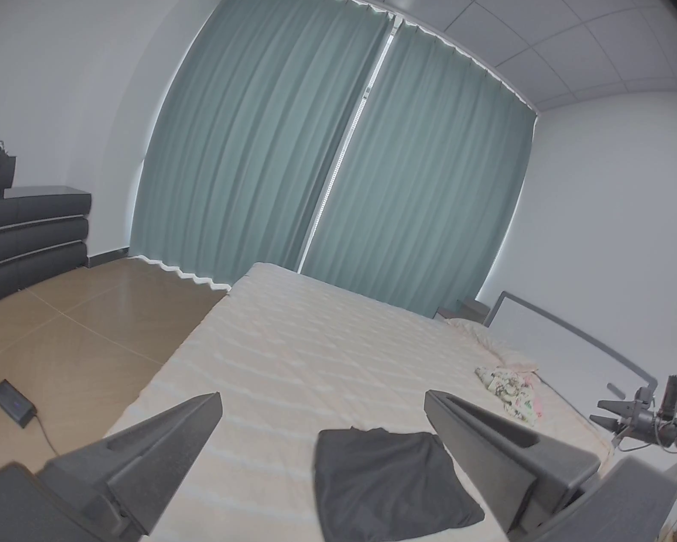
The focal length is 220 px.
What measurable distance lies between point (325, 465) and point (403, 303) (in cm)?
184.8

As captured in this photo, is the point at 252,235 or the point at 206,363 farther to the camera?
the point at 252,235

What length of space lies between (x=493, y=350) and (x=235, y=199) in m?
2.185

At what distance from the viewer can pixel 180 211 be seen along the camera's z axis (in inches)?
61.37

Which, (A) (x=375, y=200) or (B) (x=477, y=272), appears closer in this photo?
(A) (x=375, y=200)

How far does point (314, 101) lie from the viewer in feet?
4.912

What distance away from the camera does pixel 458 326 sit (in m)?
1.649

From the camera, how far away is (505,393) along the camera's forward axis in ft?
2.475

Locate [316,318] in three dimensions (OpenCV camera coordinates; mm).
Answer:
(-90, 196, 900)

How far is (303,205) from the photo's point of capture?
169.0cm

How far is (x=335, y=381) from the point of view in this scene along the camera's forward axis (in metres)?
0.550

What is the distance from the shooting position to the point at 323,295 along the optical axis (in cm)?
121.9

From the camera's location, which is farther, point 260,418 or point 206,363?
point 206,363

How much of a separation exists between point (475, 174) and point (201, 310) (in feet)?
8.337

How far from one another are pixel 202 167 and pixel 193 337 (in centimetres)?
160.6

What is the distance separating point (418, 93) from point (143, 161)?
7.811 feet

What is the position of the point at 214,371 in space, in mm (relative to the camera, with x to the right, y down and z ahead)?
(-268, 215, 406)

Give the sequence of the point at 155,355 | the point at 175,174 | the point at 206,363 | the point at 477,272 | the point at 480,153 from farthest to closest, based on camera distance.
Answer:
the point at 477,272
the point at 480,153
the point at 175,174
the point at 155,355
the point at 206,363

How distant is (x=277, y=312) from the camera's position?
80.9 centimetres

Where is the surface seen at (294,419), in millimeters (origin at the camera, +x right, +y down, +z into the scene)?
(-86, 295, 381)

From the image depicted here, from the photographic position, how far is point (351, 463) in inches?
12.03

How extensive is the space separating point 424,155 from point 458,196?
48.1 centimetres

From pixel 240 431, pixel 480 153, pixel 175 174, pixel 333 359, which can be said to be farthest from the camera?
pixel 480 153
